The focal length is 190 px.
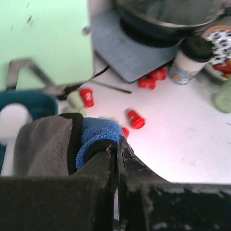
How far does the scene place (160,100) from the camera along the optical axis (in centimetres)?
52.8

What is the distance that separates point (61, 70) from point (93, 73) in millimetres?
77

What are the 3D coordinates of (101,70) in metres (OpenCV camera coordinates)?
(-0.041, -0.134, 0.554)

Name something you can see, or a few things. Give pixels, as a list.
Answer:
- blue terry cloth [97,135]

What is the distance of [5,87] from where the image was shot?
0.41m

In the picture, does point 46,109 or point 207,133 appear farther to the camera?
point 207,133

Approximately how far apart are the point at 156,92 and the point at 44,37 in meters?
0.32

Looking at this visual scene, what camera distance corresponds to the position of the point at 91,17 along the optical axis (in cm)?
59.9

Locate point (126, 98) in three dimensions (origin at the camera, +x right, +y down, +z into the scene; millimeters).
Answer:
(29, -46, 516)

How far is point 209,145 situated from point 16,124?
45.4 centimetres

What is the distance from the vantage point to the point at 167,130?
1.588 feet

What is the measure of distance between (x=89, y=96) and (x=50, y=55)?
132mm

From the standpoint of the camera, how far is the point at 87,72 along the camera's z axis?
45.5 centimetres

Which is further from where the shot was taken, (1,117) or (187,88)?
(187,88)

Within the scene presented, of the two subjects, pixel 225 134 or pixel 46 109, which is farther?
pixel 225 134

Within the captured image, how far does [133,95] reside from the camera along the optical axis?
524 mm

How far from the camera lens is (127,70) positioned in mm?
504

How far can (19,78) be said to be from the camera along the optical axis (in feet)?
1.32
